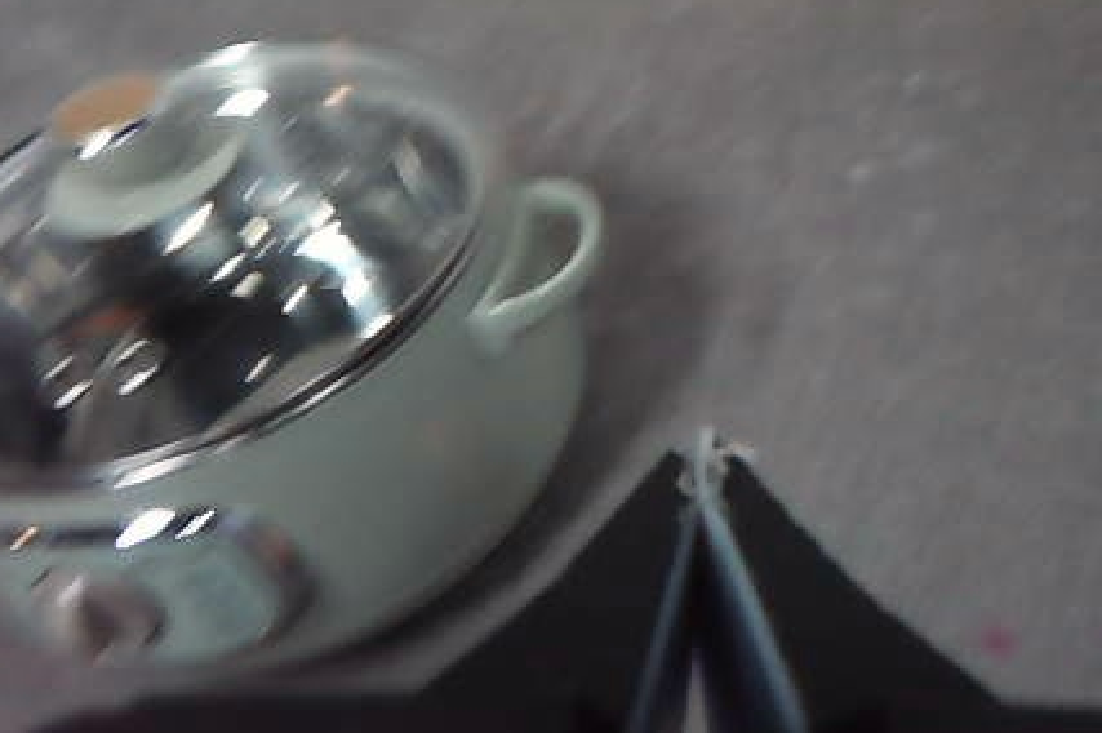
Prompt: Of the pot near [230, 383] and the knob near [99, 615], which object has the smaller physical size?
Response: The knob

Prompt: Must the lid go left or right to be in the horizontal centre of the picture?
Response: Right

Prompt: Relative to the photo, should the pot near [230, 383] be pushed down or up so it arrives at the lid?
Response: Up

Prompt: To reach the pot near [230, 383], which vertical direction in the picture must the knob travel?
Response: Up

